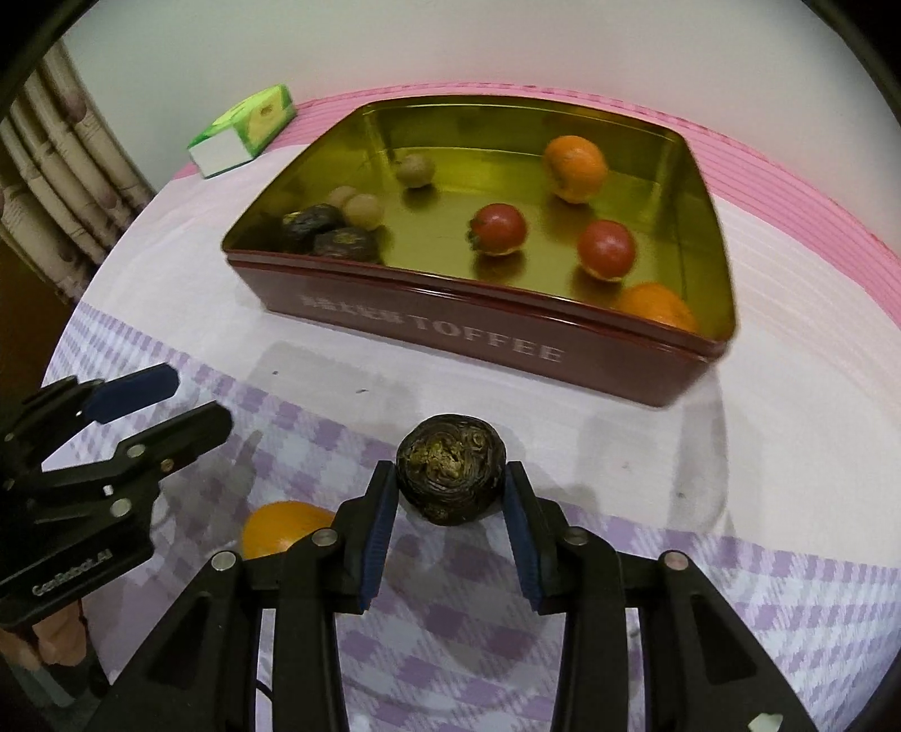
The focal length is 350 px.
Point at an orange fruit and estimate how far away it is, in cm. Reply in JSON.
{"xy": [577, 169], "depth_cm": 15.6}
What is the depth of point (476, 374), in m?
0.15
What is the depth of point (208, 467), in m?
0.15
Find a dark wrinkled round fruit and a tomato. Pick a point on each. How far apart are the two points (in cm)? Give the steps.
Dark wrinkled round fruit: pixel (451, 461), depth ≈ 10.7 cm
Tomato: pixel (499, 230), depth ≈ 15.4 cm
Offset in the image plane ≈ 10.0 cm
Depth offset = 15.4 − 10.7 = 4.7 cm
Total distance = √(offset in the image plane² + depth offset²) = √(10.0² + 4.7²) = 11.0 cm
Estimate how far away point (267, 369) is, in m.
0.17
